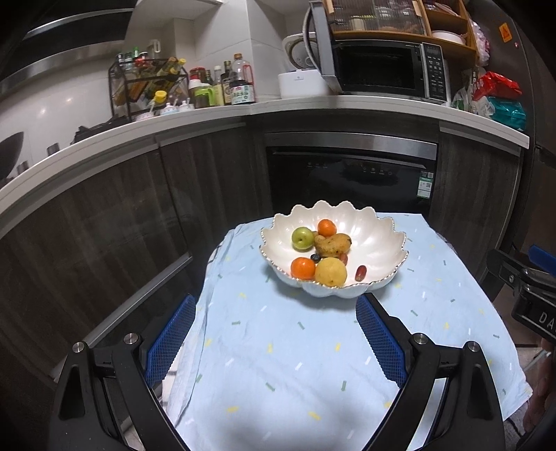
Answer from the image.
If this photo were printed mirror-reversed across a two-page spread, which page would the microwave at pixel 382,68 be on, right or left?

left

If a spotlight crossed the photo starting at the left edge, would it light the white scalloped bowl at pixel 375,236 before or after lighting the centre?

after

Taking x to grow rightward, would the offset dx = x_centre - x_object for the microwave at pixel 382,68 be positive or negative?

negative

